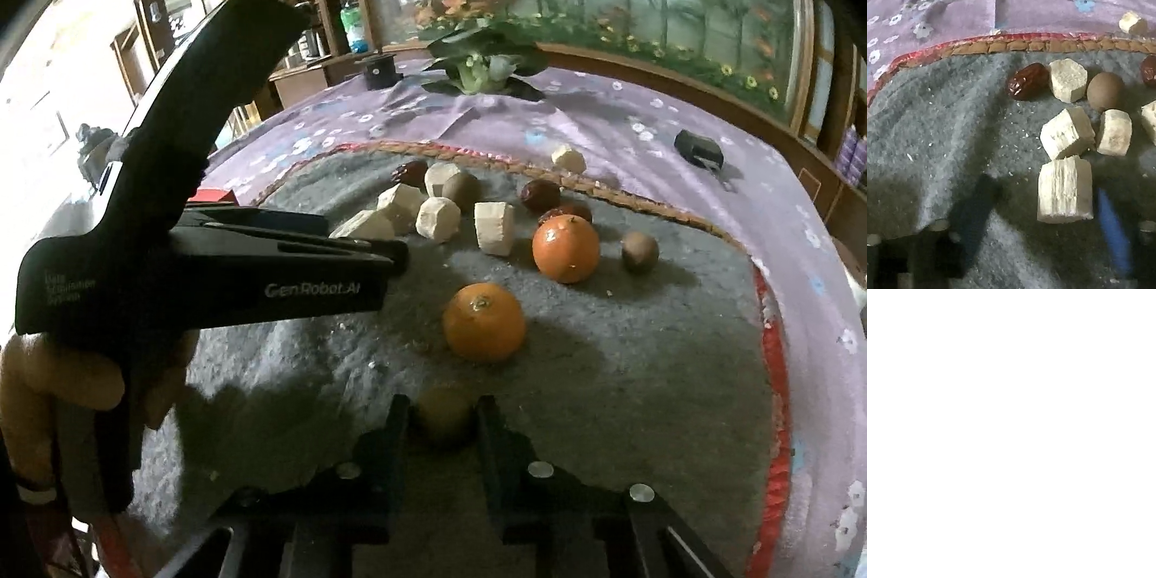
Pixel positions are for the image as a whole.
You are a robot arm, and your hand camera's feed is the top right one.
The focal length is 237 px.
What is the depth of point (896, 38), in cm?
21.1
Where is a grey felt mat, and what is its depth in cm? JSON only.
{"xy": [923, 120], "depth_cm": 14.7}
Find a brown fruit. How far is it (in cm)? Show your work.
Position in the image: (1104, 91)
Edge pixels: (1086, 91), (1124, 93)
Size in pixels = sqrt((1124 - 1086)^2 + (93 - 91)^2) = 38 px
Real size: about 2.3 cm
Depth = focal length * real size / size in pixels = 237 * 2.3 / 38 = 14.3 cm
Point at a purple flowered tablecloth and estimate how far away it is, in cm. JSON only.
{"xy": [953, 0], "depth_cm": 24.9}
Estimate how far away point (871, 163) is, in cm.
12.9
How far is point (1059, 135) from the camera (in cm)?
11.8
